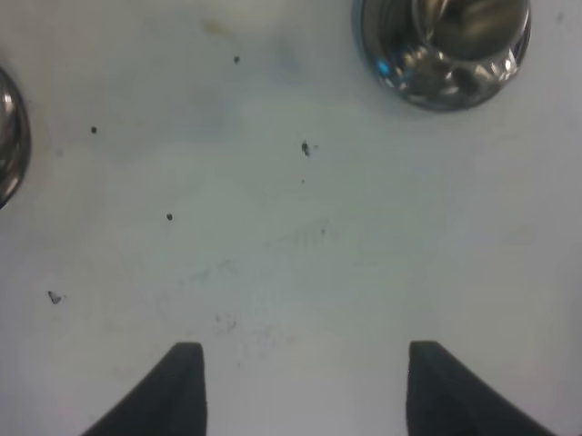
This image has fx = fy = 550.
### Give me the depth of the surface at [286, 307]. (Unit: millimetres) Tell me briefly.
I'd say 334 millimetres.

### Could you check if the surface at [542, 162] is closer to the camera than 700 millimetres?
yes

### What's the range from the camera to the surface at [19, 228], in millimetres? Tell me briefly.
It's roughly 311 millimetres from the lens.

### Depth to the surface at [103, 143], please. (Unit: millimetres) Tell me briefly.
Estimated at 310 millimetres.

### What distance separates the surface at [103, 143] from the surface at [542, 162], in millimetres? Tell me briefly.
Around 262 millimetres.

### Along the viewing direction, how far away is the surface at [342, 385], in millimetres? Tell me briefly.
Estimated at 344 millimetres.

